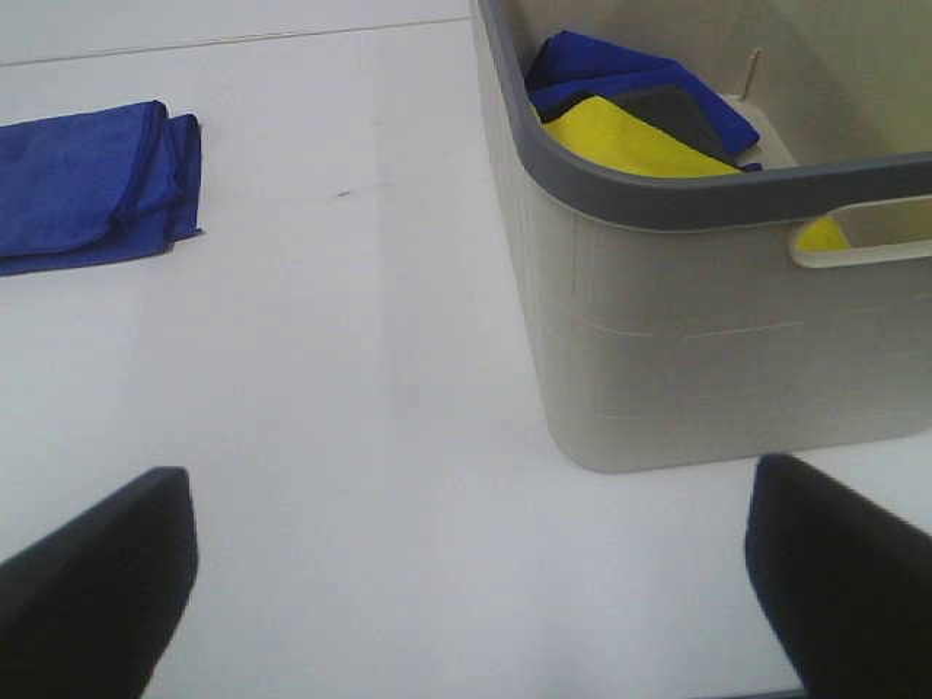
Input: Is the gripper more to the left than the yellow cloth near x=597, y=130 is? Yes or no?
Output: Yes
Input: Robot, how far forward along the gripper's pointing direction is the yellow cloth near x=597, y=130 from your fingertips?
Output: 37.4 cm
